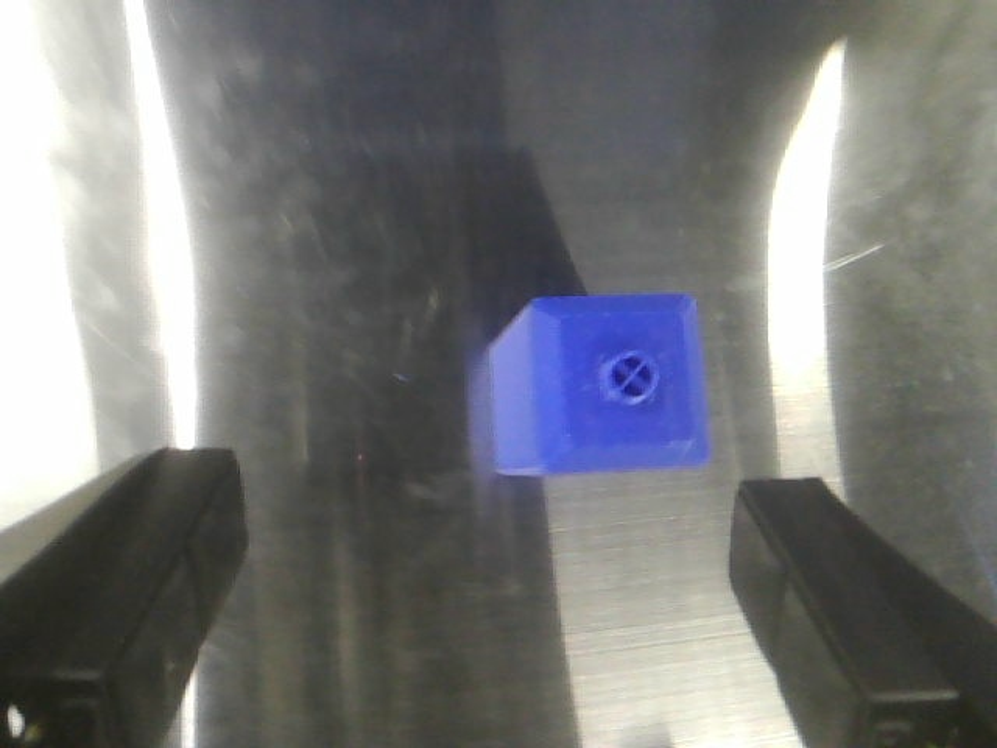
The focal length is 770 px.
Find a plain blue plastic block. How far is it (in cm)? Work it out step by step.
Location: (597, 374)
Endpoints: (593, 296), (602, 469)
Span in pixels = √((602 − 593)² + (469 − 296)²) = 173 px
Actual span ≈ 4.5 cm
Distance from the camera = focal length × actual span ÷ span in pixels = 770 × 4.5 ÷ 173 = 20.0 cm
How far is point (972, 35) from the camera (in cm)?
33.4
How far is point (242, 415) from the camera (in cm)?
25.1
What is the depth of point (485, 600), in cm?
25.0
